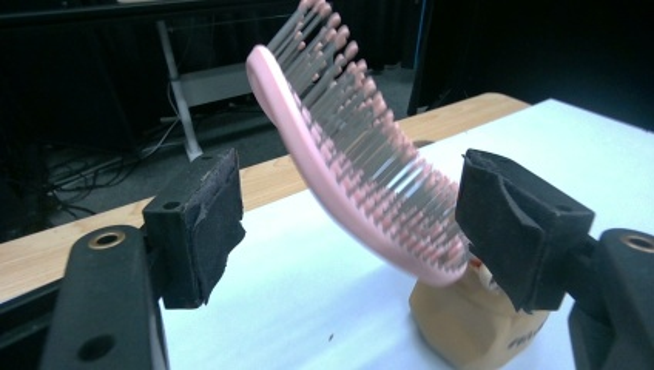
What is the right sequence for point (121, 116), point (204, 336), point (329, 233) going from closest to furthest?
point (204, 336)
point (329, 233)
point (121, 116)

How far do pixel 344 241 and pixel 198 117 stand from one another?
187.1cm

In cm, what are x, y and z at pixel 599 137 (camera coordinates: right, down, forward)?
(35.0, -6.1, 42.7)

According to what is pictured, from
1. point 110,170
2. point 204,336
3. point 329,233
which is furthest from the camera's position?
point 110,170

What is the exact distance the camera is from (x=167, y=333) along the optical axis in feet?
0.72

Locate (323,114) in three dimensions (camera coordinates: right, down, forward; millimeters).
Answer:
(-1, -20, 93)

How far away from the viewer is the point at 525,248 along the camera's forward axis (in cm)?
7.7

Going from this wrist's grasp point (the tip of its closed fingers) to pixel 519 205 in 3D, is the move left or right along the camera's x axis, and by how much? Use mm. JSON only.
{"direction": "right", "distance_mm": 42}

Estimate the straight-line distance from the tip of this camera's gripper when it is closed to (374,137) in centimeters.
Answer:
1.6

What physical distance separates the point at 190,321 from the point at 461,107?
0.50 meters

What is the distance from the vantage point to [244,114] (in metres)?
1.99

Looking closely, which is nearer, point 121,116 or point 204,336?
point 204,336

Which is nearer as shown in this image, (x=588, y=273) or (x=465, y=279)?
(x=588, y=273)

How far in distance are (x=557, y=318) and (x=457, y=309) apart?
0.10 meters

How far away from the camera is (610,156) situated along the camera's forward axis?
1.287 feet

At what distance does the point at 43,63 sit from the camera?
4.118 ft

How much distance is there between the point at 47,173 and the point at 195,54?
858 millimetres

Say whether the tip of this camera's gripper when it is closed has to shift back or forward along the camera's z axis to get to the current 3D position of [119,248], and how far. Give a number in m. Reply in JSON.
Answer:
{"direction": "back", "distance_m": 0.040}

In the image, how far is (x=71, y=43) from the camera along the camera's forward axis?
3.936ft

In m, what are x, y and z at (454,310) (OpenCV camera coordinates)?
(0.070, 0.069, 0.183)

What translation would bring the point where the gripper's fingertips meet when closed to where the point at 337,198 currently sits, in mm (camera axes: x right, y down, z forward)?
(-2, 8, -18)

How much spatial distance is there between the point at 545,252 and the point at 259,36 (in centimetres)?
170.1

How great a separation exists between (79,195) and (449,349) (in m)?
1.68

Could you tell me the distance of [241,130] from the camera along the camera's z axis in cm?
182.6

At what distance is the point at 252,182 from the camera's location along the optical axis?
0.38 metres

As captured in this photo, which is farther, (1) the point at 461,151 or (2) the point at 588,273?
(1) the point at 461,151

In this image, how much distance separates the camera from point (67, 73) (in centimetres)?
126.4
